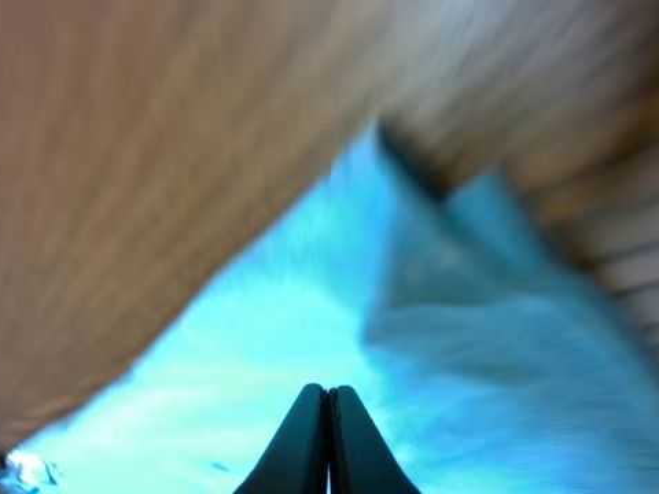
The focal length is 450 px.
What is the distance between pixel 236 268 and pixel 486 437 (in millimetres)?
84

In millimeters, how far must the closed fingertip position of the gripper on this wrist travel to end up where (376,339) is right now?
29

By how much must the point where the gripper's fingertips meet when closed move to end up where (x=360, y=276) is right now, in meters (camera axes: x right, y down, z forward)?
(0.008, -0.027, 0.016)

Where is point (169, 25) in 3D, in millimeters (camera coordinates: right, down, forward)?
(-36, -50, 99)

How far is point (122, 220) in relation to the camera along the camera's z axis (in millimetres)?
146

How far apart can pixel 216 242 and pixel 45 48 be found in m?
0.070

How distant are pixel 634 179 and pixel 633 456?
0.068 metres

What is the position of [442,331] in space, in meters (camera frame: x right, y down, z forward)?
(0.027, 0.020, 0.108)

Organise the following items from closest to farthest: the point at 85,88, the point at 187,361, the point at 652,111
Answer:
the point at 652,111 < the point at 85,88 < the point at 187,361

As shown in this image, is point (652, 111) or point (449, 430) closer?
point (652, 111)

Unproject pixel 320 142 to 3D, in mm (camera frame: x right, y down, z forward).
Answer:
(-2, -23, 97)

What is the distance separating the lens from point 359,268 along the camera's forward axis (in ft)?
0.358

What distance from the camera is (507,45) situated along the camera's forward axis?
72 mm

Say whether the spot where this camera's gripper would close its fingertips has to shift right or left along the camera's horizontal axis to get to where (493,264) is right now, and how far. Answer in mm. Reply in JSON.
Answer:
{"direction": "right", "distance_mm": 35}

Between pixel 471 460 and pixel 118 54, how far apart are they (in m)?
0.144

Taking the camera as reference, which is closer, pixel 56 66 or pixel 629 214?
pixel 629 214

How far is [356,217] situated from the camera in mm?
103

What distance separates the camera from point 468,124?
8.1 cm

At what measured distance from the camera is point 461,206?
0.294ft

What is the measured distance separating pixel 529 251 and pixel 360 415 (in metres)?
0.046

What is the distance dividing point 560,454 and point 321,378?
67 mm

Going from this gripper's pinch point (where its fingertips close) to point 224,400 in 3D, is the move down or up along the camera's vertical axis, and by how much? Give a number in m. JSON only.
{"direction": "down", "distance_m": 0.026}

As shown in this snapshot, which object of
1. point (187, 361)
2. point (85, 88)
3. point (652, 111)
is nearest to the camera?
point (652, 111)

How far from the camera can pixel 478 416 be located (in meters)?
0.116

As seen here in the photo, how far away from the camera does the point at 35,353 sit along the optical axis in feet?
0.831

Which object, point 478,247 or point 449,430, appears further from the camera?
point 449,430

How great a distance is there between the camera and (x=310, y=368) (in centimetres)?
13.9
